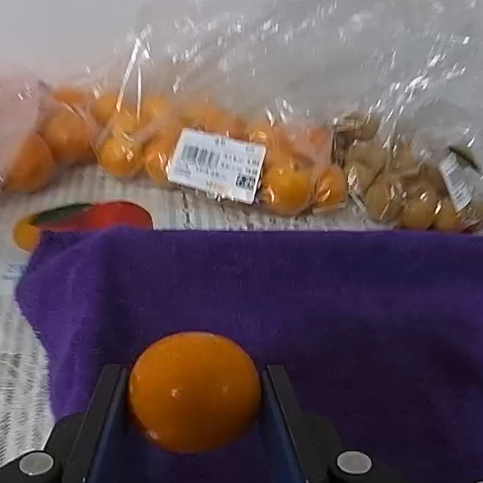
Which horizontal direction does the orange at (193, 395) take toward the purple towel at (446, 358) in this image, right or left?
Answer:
Right.
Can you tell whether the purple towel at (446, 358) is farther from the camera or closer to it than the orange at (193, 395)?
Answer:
Farther.
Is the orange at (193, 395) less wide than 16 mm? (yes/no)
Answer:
No.
